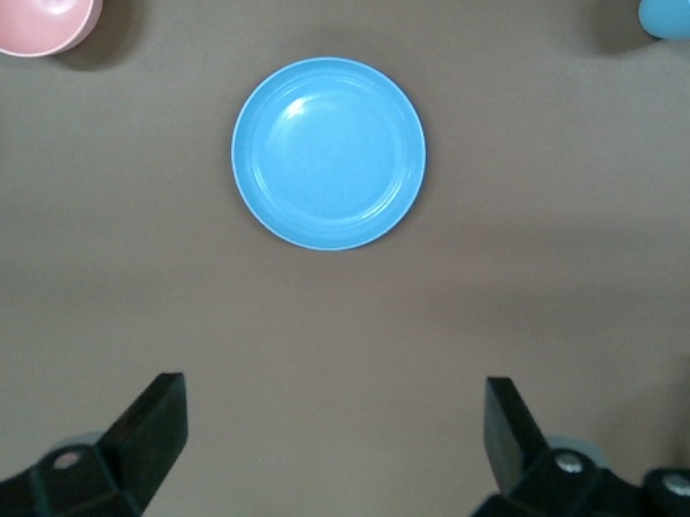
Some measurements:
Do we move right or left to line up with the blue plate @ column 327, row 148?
Pretty sure it's left.
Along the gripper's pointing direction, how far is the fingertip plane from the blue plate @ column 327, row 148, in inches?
That'd be 15.2 inches.
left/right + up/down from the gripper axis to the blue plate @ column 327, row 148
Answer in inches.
Move the gripper 1.3 inches left and 2.9 inches up.
